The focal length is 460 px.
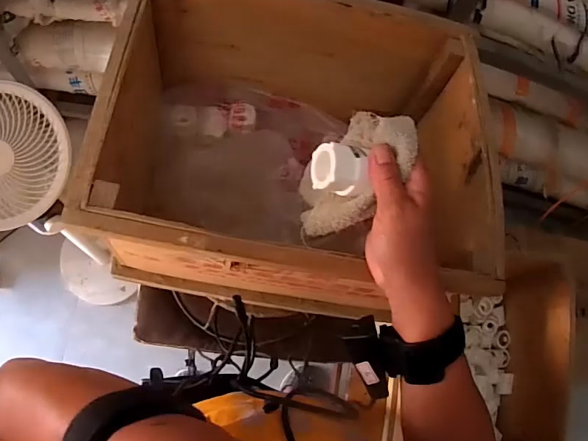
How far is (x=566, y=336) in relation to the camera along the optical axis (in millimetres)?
772

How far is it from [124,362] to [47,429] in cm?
115.0

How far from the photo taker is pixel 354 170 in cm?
35.2

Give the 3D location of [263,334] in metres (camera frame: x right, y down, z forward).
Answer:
(-0.053, 0.220, 0.861)

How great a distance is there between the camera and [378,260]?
346 mm

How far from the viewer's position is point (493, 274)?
403mm

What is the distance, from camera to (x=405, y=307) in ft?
1.134

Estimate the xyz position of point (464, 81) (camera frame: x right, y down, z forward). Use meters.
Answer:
(0.210, -0.156, 0.497)

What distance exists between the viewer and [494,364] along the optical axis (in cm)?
90.3

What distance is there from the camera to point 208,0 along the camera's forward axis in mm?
478

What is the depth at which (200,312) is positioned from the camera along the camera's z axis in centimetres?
85.6

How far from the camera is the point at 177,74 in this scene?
0.596 metres

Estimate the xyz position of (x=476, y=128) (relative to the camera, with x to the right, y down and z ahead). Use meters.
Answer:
(0.206, -0.095, 0.468)
